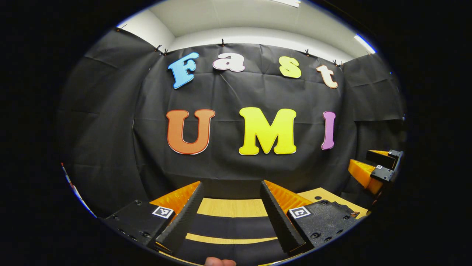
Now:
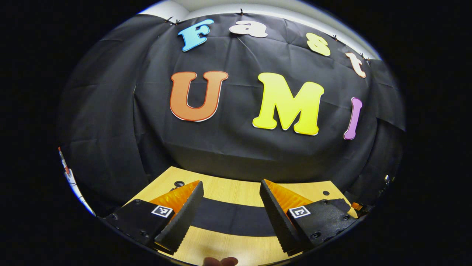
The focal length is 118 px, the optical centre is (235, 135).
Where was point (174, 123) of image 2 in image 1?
[173, 156]
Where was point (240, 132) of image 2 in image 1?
[230, 160]
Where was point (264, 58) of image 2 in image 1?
[243, 94]
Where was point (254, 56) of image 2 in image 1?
[235, 93]
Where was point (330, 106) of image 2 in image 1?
[304, 125]
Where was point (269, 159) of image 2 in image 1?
[258, 179]
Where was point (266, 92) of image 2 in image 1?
[247, 124]
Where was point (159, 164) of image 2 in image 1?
[160, 190]
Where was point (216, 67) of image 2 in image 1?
[204, 104]
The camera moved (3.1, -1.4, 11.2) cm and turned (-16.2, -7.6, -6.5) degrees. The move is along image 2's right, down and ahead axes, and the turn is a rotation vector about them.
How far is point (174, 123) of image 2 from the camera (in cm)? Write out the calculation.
Same point in image 1: (173, 156)
Lens distortion: too large to triangulate
Estimated depth: about 57.9 cm
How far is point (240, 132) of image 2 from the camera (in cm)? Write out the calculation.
Same point in image 1: (230, 160)
Lens distortion: small
With the camera's turn undone = (230, 160) rotated by (16.2, 7.6, 6.5) degrees = (245, 126)
Disparity in y = 126 - 132 = -6 px, too small to triangulate
Estimated depth: about 56.0 cm
